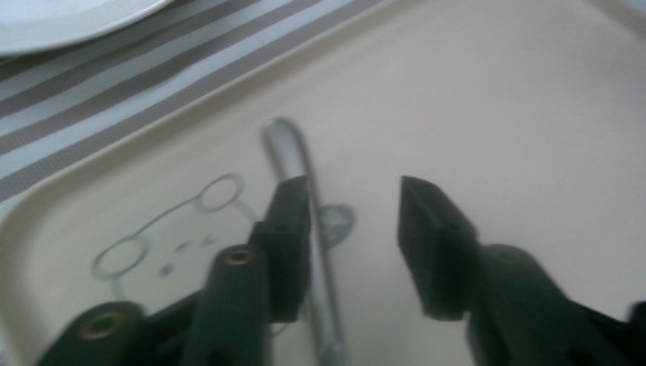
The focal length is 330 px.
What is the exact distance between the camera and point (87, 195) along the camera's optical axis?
0.141 m

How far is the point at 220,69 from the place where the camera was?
0.589 feet

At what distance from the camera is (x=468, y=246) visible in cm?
7.3

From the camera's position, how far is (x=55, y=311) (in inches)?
4.82

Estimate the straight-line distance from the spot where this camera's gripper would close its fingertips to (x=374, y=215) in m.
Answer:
0.044

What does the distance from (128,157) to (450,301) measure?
14.1 cm

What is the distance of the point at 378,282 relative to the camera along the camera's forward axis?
0.463 feet

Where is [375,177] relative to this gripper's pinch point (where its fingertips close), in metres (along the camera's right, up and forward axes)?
(0.016, 0.009, 0.049)

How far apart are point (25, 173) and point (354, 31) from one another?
180 millimetres

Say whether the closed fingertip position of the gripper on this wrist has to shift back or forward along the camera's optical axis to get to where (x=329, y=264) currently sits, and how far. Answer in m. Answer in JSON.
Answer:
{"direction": "forward", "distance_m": 0.029}

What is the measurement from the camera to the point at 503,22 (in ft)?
0.723

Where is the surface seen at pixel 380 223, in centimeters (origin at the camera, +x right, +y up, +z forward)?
(2.7, -1.9, 15.2)

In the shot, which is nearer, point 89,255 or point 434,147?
point 89,255

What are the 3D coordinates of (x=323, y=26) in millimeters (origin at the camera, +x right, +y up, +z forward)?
(1, 96, 202)

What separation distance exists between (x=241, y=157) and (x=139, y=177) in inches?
1.80

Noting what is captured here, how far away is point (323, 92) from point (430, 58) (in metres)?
0.072

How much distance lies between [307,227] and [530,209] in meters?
0.133

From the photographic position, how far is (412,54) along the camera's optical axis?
19.8 cm

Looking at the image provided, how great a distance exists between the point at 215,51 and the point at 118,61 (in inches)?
2.00

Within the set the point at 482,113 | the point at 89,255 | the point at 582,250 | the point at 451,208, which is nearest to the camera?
the point at 451,208

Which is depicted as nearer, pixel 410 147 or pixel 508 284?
pixel 508 284

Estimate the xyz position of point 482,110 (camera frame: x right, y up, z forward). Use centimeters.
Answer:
(9.1, 4.1, 18.7)

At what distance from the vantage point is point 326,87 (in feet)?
0.592

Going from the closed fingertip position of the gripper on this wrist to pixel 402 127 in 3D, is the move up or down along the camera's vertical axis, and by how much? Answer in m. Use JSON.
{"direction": "up", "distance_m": 0.036}

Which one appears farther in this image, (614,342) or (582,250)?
(582,250)

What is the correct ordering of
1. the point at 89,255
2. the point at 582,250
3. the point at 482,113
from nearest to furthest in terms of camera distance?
the point at 89,255 → the point at 582,250 → the point at 482,113

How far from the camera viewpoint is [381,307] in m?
0.137
